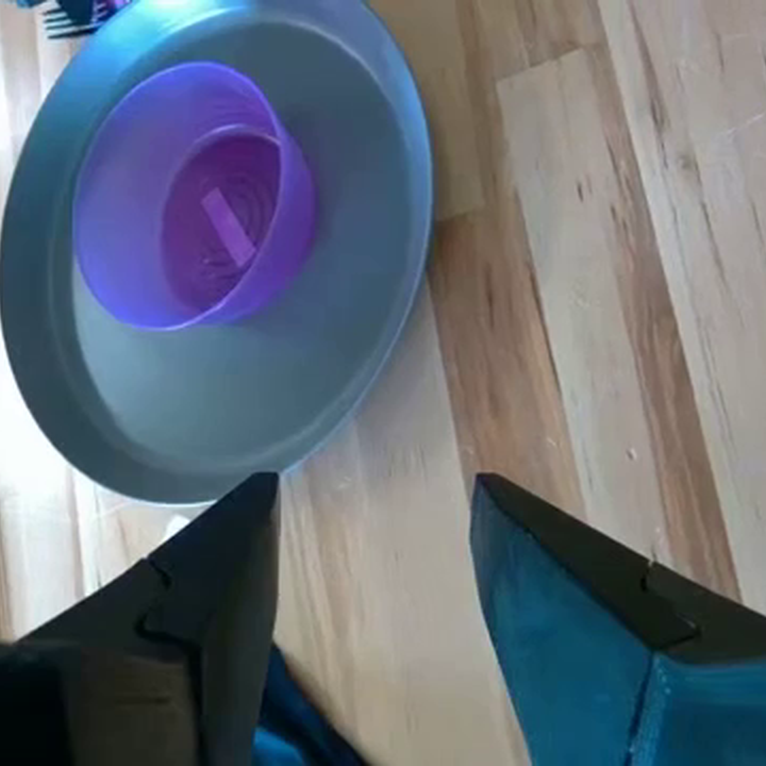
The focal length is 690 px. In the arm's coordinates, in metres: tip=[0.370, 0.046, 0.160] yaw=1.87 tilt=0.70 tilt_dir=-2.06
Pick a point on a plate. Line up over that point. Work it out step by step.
Plate: at (179, 411)
Going straight down, the gripper lands at: (591, 490)
Gap right in the picture ≈ -0.195 m
Gap up in the picture ≈ 0.039 m
Picture right, in the arm's axes = (cos(yaw), sin(yaw)) = (cos(1.87), sin(1.87)) = (-0.295, 0.956)
Picture up, in the arm's axes = (-sin(yaw), cos(yaw)) = (-0.956, -0.295)
Move = gap right × picture right + gap up × picture up = -0.195 × (-0.295, 0.956) + 0.039 × (-0.956, -0.295) = (0.020, -0.198) m
Goal = tip + move = (0.370, 0.046) + (0.020, -0.198) = (0.390, -0.152) m
Distance to move = √(0.020² + (-0.198)²) = 0.199 m
Lined up to begin with (within 0.02 m)? 0.199 ≥ 0.02, so no
